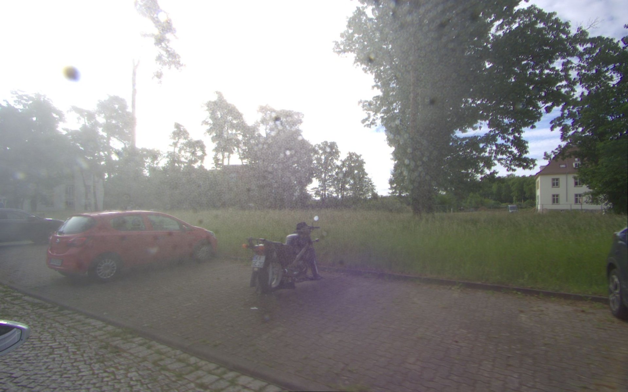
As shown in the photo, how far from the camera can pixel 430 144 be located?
19887mm

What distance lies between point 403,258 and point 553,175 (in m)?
89.7

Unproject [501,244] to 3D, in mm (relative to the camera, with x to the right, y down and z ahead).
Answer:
(3918, 853, 6729)

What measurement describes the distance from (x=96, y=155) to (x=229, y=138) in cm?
3539

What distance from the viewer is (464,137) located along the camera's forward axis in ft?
91.9

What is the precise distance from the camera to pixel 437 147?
19756mm

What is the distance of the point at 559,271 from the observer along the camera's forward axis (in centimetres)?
601

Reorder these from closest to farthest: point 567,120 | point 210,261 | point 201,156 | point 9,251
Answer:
point 210,261, point 9,251, point 567,120, point 201,156

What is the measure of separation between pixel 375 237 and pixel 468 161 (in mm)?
19458

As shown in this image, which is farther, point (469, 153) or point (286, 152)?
point (286, 152)

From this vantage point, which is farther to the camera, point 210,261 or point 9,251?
point 9,251

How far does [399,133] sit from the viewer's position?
26819mm

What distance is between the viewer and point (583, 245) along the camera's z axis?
21.1ft

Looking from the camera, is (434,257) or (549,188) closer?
(434,257)

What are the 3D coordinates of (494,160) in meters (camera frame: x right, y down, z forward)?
(15.14, -3.37, 26.98)

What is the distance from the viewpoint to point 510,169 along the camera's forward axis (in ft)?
86.6

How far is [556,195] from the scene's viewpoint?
252 feet

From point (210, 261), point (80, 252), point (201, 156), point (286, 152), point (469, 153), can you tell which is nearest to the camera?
point (80, 252)

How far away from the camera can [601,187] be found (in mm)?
36880

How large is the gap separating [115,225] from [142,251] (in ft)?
5.31

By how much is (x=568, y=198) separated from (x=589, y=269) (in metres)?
88.7

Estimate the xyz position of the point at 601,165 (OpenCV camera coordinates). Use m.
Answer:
(32.07, -3.92, 35.88)

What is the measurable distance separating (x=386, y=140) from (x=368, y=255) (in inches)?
903
